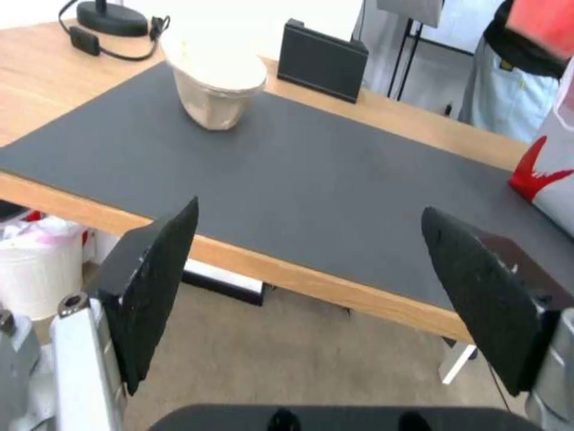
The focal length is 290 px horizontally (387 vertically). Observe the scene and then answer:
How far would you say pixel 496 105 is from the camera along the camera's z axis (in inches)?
45.82

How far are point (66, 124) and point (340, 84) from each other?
1.788ft

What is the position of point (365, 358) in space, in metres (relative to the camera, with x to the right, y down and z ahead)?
(0.351, 0.470, 1.294)

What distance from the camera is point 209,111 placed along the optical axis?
387 millimetres

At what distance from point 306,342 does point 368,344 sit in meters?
0.30

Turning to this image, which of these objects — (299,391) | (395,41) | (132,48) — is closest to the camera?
(132,48)

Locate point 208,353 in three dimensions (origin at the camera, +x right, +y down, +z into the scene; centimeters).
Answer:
(-31.1, 40.6, 116.3)

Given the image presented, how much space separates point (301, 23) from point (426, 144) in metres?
0.36

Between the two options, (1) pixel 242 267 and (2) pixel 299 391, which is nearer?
(1) pixel 242 267

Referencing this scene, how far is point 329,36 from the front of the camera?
0.66 meters

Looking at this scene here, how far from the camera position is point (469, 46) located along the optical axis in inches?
97.79

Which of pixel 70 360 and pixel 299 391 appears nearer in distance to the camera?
pixel 70 360

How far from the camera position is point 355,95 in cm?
69.4

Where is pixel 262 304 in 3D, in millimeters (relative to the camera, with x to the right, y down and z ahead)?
(-110, 303, 1368)

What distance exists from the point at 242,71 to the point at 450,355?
4.248 ft

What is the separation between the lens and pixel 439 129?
0.72m

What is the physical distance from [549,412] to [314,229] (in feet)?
0.83

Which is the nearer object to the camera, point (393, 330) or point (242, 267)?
point (242, 267)

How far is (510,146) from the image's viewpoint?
2.511 ft

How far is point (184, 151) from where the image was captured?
0.36m

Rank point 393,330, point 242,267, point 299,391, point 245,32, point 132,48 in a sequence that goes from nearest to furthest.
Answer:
point 242,267, point 132,48, point 245,32, point 299,391, point 393,330

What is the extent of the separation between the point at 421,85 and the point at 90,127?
3.15 meters

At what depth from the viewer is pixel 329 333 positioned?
1.35 meters
